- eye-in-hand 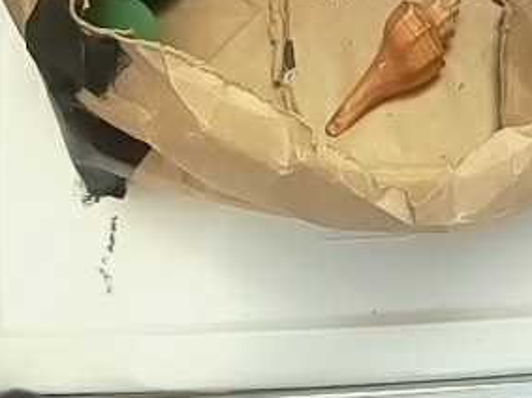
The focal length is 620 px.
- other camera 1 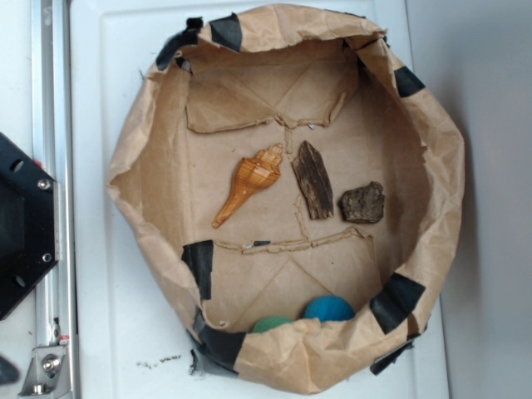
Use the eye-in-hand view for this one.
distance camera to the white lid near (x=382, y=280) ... 0.283 m
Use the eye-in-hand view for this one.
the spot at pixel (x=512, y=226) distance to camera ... 0.281 m
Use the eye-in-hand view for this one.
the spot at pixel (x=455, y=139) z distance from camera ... 0.289 m
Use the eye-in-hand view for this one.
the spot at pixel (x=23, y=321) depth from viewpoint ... 0.295 m
